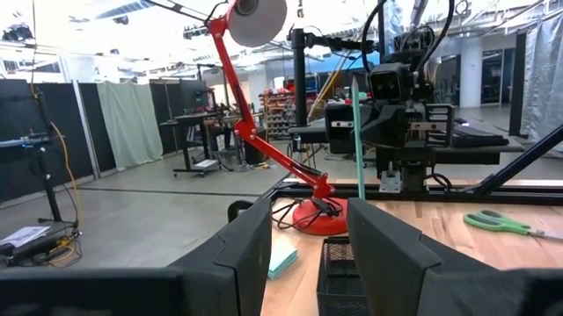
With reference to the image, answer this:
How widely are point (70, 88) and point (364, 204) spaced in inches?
209.20

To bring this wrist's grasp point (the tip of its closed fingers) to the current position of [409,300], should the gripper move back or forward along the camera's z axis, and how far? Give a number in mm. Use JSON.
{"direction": "back", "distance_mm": 46}

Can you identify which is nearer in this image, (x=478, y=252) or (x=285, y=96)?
(x=478, y=252)

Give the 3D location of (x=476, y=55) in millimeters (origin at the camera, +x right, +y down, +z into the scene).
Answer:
(3142, -1721, 4603)

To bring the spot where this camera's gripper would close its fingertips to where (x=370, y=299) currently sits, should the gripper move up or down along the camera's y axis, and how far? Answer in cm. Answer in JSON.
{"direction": "down", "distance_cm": 2.2}

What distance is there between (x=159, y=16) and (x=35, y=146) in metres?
3.485

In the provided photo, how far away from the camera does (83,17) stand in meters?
4.431

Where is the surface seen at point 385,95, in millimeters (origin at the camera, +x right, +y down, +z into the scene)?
(135, -87, 377)

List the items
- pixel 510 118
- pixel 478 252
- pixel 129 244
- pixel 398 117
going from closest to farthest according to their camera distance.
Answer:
pixel 398 117
pixel 478 252
pixel 129 244
pixel 510 118

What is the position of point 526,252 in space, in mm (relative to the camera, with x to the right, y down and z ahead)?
(396, 150, 461)

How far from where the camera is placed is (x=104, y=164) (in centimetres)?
468.8

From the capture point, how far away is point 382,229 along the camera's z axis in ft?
0.253

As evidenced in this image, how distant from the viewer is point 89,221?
3075 millimetres

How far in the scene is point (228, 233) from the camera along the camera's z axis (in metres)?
0.074

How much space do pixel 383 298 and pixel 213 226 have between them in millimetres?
2755

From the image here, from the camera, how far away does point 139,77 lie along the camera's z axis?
17.647ft

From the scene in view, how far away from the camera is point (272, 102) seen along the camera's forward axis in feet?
16.133

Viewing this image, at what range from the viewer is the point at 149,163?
5478mm

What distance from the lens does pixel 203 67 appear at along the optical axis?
541.9 cm

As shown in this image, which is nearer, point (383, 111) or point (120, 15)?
point (383, 111)

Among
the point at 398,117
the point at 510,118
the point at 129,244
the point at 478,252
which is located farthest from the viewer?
the point at 510,118

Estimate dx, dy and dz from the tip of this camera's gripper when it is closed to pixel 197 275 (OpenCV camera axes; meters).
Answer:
(-0.022, -0.003, -0.070)

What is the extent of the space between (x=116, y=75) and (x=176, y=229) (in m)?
3.903

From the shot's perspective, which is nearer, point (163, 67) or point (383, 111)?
point (383, 111)

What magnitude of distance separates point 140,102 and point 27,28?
5.801 ft

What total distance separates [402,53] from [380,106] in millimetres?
98

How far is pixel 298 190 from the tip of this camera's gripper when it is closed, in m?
0.726
